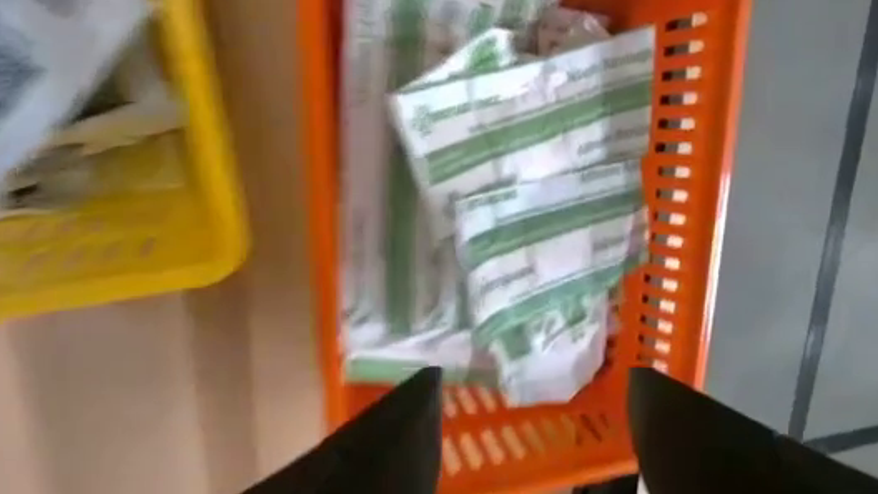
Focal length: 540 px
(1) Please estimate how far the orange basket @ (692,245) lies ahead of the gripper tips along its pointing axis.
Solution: 0.061 metres.
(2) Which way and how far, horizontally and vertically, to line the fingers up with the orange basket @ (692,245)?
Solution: Right 0.050 metres, then up 0.013 metres.
